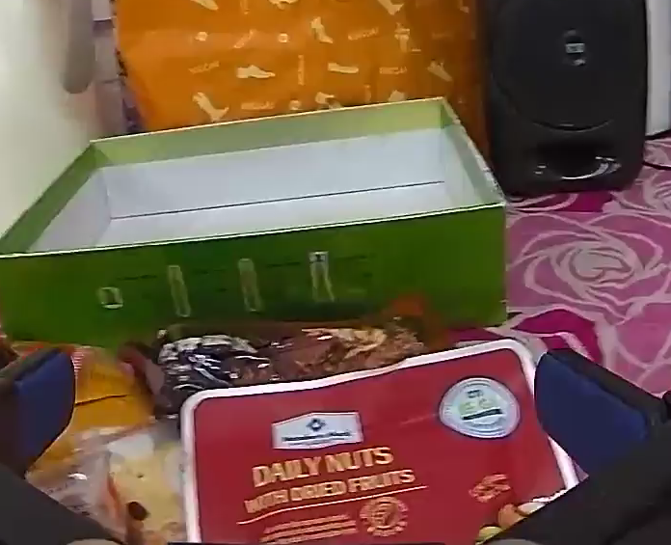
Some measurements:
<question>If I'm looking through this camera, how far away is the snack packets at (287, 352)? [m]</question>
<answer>0.305</answer>
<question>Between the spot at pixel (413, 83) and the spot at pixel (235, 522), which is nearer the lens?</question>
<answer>spot at pixel (235, 522)</answer>
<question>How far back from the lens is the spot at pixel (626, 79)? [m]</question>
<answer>0.466</answer>
